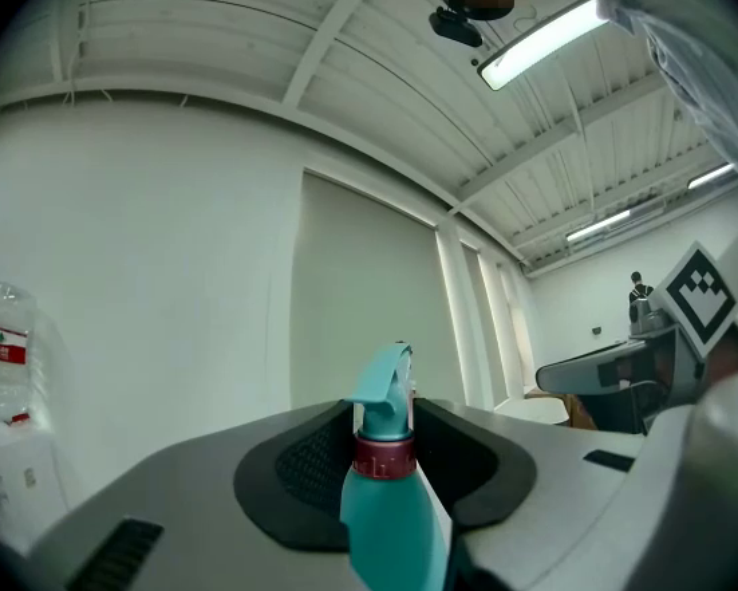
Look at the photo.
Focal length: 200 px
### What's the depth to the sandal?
I can't spot any sandal.

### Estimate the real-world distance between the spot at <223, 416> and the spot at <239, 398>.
About 91 millimetres, straight-line.

